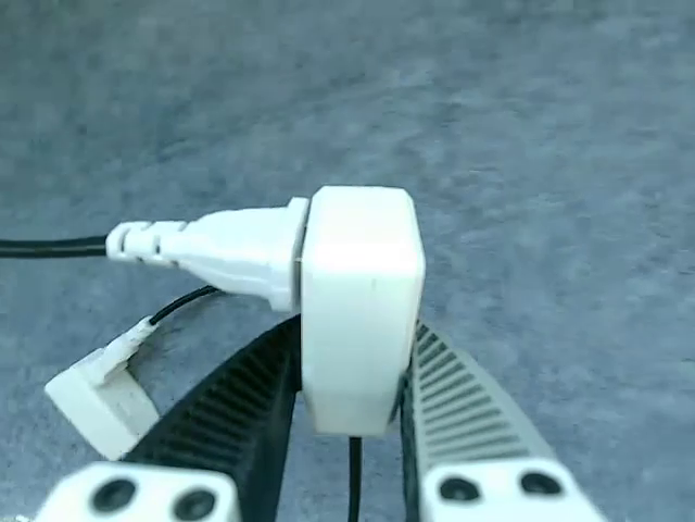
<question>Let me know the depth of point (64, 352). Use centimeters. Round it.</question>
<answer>26 centimeters</answer>
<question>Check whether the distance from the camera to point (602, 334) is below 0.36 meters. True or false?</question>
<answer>true</answer>
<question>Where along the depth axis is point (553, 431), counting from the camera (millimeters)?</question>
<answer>207 millimeters</answer>
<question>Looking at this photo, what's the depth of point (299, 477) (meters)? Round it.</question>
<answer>0.24 meters</answer>
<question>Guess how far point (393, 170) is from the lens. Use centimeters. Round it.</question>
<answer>20 centimeters</answer>
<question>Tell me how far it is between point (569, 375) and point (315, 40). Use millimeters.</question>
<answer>167 millimeters</answer>
